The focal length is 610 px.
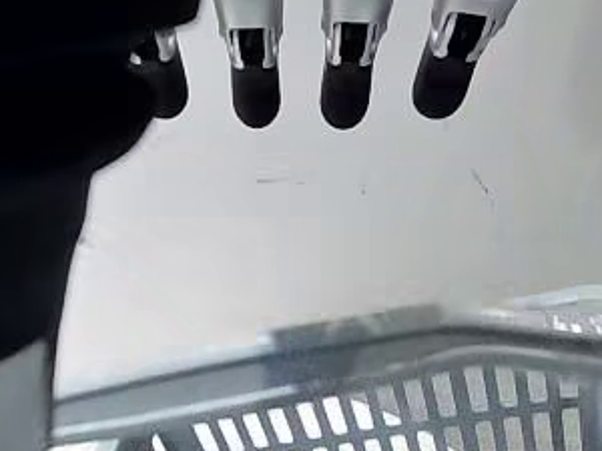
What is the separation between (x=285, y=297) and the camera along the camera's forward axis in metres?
0.559

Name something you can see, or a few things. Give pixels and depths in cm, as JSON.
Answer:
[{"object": "metal handle", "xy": [460, 341], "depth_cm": 15.1}]

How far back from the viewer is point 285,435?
1.143 ft

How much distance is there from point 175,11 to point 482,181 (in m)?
0.451

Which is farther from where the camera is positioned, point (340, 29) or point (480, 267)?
point (480, 267)

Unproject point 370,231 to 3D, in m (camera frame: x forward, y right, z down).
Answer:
(0.519, 0.057, 0.005)

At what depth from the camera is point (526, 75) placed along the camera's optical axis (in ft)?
1.474

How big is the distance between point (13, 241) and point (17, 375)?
0.062ft

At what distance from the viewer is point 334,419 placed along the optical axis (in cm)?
34.8

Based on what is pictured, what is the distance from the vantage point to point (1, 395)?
6.8 centimetres

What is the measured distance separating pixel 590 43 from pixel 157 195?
0.352m

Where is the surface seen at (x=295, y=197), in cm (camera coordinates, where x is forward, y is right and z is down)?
(51.5, -0.5, -2.4)

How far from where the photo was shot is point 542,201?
1.598ft

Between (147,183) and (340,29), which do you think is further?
(147,183)

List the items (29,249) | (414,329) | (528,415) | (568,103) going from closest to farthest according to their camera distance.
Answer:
(29,249) < (414,329) < (528,415) < (568,103)

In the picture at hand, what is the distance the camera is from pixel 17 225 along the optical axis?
0.189 feet

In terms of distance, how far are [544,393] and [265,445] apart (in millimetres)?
147

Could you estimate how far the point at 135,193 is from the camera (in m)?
0.529
